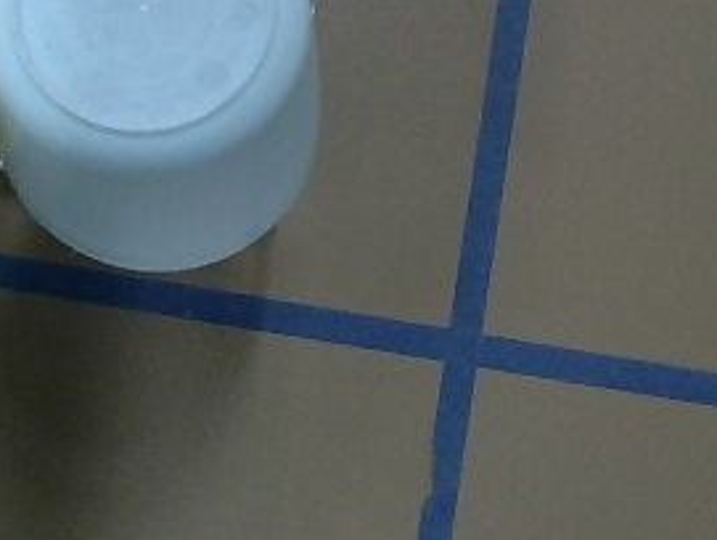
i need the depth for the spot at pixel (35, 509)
Maybe 351 millimeters.
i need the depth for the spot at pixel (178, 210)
Maybe 231 millimeters.
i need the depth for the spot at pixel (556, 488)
Maybe 373 millimeters.
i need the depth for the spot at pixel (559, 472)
Maybe 373 millimeters.
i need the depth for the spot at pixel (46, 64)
Maybe 199 millimeters.
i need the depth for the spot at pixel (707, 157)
Maybe 381 millimeters.
